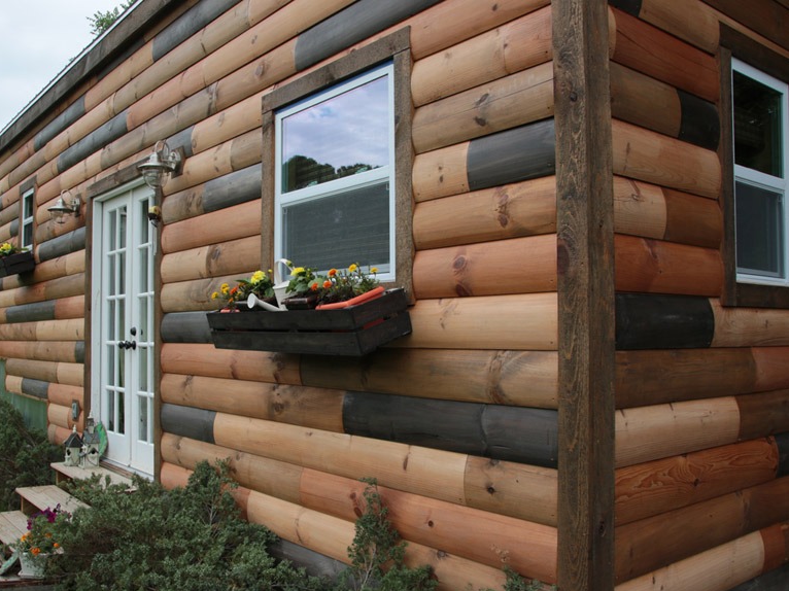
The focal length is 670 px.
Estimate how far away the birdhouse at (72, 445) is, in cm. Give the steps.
Edge pixels: (73, 425), (73, 466)
Actual size: about 35.9 cm
Size in pixels = 466 - 425 = 41 px
Distance from the camera = focal length * actual size / size in pixels = 670 * 35.9 / 41 = 586.7 cm
